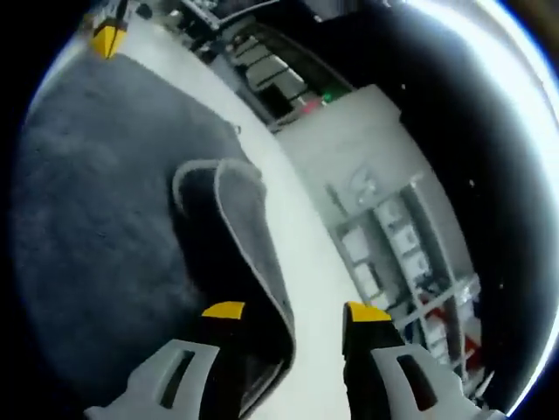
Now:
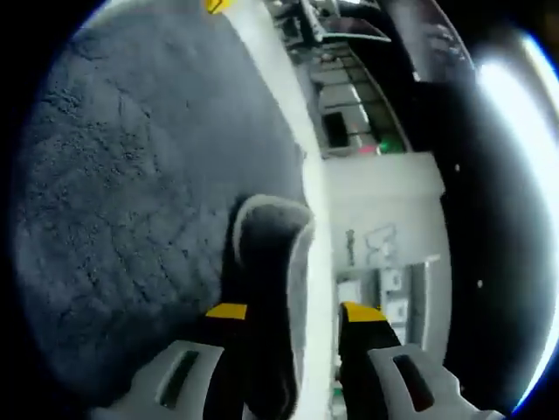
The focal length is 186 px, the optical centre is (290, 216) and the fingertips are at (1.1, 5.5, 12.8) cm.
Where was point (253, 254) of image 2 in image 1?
[201, 207]
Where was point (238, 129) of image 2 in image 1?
[158, 128]
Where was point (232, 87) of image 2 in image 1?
[143, 101]
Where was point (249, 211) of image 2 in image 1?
[183, 176]
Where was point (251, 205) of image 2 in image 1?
[183, 171]
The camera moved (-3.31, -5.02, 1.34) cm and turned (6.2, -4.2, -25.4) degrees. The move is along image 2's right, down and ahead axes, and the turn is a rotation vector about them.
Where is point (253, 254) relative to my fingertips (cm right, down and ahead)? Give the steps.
Match in image 1: (201, 207)
Lens distortion: too large to triangulate
Depth by eye ≈ 14.3 cm
Right of the camera = (x − centre x) × depth ÷ focal length = (253 − 290) × 14.3 ÷ 186 = -2.8 cm
Down from the camera = (y − centre y) × depth ÷ focal length = (254 − 216) × 14.3 ÷ 186 = 2.9 cm
Offset = (right, down, depth) − fingertips = (-2.8, 2.9, 14.3) − (1.1, 5.5, 12.8) = (-3.9, -2.6, 1.5) cm
Is that point where the fingertips would close? no
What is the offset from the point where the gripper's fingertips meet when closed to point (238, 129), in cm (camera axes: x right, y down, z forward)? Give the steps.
Match in image 1: (158, 128)
Lens distortion: too large to triangulate
Depth by eye ≈ 15.2 cm
Right of the camera ≈ -4.8 cm
Down from the camera ≈ -8.0 cm
Offset = (right, down, depth) − fingertips = (-4.8, -8.0, 15.2) − (1.1, 5.5, 12.8) = (-5.9, -13.5, 2.4) cm
Is that point where the fingertips would close? no
